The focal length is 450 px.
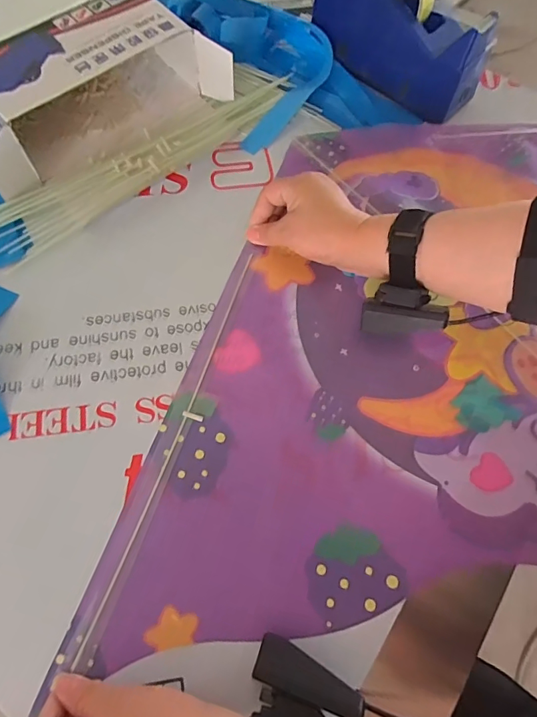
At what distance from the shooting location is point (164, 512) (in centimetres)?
34.8

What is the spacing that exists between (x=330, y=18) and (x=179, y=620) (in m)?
0.62

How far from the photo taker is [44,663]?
304 mm

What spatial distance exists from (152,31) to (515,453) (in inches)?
20.41

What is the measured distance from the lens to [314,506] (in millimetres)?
357

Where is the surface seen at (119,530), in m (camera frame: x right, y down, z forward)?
(-0.115, 0.133, 0.348)

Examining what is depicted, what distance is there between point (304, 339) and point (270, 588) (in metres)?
0.21

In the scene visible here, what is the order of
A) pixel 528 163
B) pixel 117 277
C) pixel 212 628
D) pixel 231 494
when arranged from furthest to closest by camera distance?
pixel 528 163 → pixel 117 277 → pixel 231 494 → pixel 212 628

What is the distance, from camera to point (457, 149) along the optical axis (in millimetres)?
505

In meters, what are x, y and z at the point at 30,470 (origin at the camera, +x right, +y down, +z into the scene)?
(-0.190, 0.089, 0.361)

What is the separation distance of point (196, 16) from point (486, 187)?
39.0 centimetres

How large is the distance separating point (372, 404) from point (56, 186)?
0.39 meters

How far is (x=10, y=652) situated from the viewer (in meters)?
0.31

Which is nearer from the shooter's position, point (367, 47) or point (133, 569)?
point (133, 569)

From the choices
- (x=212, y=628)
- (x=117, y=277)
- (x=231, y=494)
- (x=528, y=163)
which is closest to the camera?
(x=212, y=628)

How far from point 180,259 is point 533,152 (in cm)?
40.6

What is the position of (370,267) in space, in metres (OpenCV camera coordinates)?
(0.088, -0.078, 0.391)

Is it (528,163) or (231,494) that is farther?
(528,163)

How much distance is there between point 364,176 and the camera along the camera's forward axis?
18.96 inches

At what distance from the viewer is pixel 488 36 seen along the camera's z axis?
46.3cm

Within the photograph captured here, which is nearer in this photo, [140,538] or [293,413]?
[140,538]

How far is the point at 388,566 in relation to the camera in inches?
13.34

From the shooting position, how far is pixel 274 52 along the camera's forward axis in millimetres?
565
